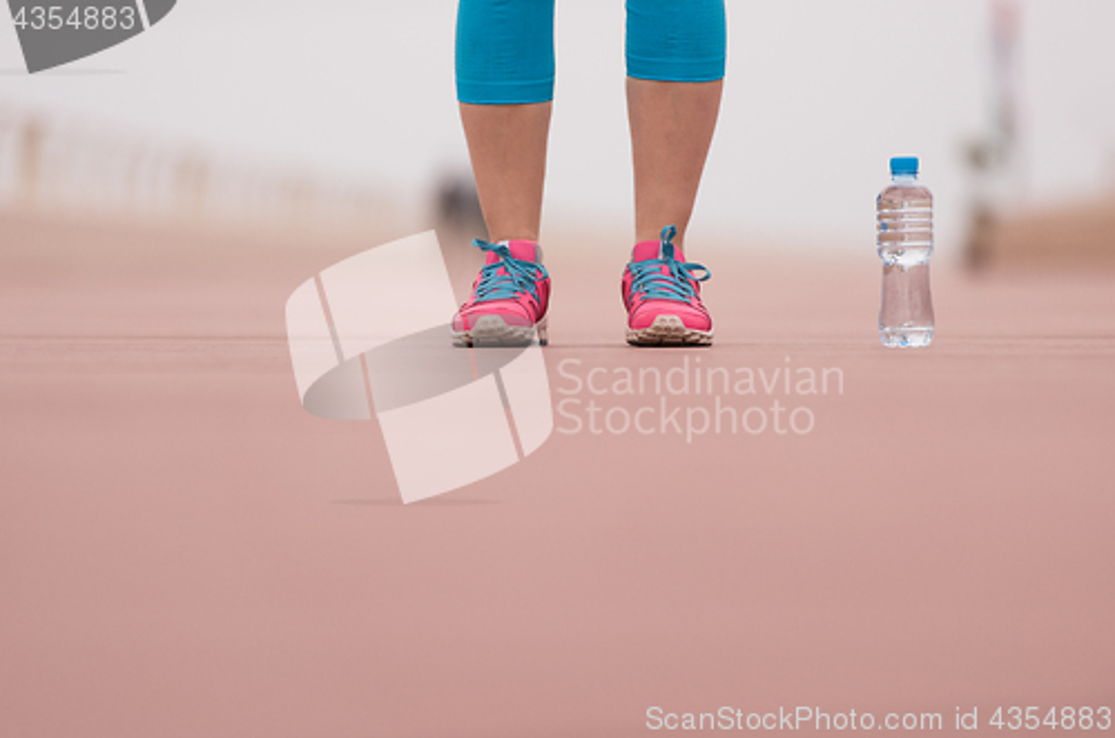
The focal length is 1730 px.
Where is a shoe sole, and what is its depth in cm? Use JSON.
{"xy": [500, 333], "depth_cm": 175.9}
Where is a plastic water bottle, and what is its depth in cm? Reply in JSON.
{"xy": [906, 257], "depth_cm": 216.5}
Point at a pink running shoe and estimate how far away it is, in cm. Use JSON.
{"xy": [665, 295], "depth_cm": 180.7}
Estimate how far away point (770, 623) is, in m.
1.055
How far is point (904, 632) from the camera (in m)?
1.044
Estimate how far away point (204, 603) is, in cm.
107.3
